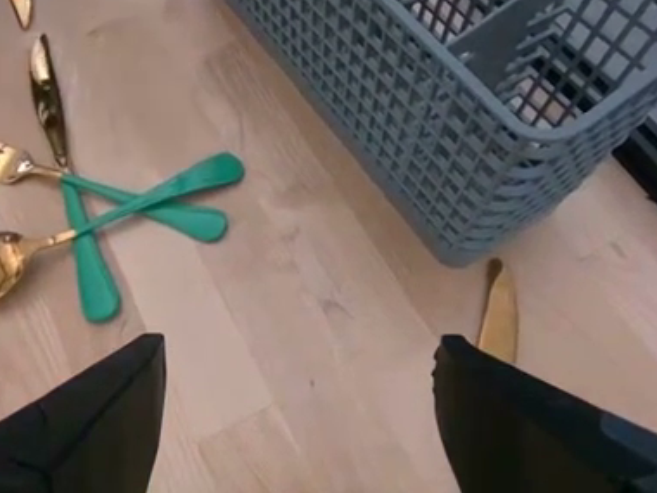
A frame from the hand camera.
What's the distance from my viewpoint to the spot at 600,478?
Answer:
6.7 cm.
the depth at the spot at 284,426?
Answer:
29.1 cm.
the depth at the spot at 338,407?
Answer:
29.7 cm.
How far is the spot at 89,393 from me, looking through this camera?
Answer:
7.2 cm.
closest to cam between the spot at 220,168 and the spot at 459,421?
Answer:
The spot at 459,421.
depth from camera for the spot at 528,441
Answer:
8.0 cm.
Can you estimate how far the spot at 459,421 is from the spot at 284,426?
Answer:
20.9 cm.
